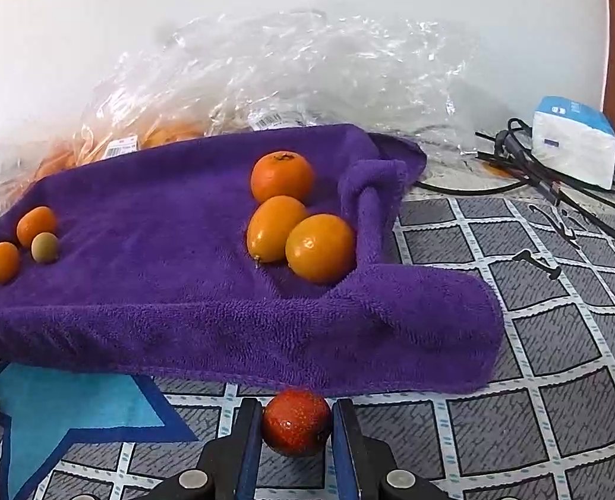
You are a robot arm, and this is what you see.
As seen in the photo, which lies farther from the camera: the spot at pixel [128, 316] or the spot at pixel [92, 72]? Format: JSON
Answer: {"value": "spot at pixel [92, 72]"}
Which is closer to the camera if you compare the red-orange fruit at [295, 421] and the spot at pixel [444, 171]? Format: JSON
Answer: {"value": "red-orange fruit at [295, 421]"}
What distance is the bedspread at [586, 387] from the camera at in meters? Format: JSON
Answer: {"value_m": 0.114}
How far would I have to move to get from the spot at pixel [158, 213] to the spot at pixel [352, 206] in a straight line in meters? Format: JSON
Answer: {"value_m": 0.159}
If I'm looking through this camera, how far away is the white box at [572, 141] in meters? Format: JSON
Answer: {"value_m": 0.268}
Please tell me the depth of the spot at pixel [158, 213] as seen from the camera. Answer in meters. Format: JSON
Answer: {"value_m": 0.270}
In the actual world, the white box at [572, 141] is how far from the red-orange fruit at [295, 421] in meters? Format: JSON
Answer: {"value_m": 0.343}
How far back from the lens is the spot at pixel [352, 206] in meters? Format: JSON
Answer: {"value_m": 0.195}
